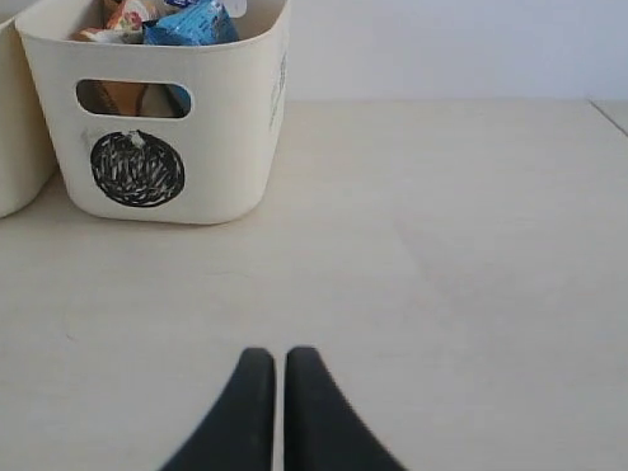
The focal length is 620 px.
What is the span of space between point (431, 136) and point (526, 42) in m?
0.148

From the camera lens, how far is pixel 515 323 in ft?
1.312

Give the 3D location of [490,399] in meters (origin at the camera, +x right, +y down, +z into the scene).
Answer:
(0.096, 0.089, 0.349)

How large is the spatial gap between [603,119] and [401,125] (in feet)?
0.683

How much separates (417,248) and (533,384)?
0.446 feet

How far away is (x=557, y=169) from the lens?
1.860ft

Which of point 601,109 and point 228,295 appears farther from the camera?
point 601,109

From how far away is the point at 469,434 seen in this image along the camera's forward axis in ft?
1.080

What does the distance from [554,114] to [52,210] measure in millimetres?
501

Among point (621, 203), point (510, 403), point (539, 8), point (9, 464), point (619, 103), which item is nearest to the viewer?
point (9, 464)

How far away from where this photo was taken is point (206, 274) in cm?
43.0

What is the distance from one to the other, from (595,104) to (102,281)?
550 millimetres

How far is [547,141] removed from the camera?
612 millimetres

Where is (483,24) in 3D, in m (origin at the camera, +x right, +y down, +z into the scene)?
(0.170, -0.213, 0.638)

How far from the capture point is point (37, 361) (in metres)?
0.362

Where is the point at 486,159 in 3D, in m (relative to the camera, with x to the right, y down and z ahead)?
(0.157, -0.070, 0.580)

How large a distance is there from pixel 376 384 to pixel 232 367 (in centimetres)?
8.3

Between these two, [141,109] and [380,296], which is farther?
[141,109]

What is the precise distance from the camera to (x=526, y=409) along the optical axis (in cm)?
34.5

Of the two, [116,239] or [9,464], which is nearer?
[9,464]

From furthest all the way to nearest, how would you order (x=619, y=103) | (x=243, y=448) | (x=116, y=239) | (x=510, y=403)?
(x=619, y=103), (x=116, y=239), (x=510, y=403), (x=243, y=448)

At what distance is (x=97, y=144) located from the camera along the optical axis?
0.429m

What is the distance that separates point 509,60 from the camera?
2.175 ft
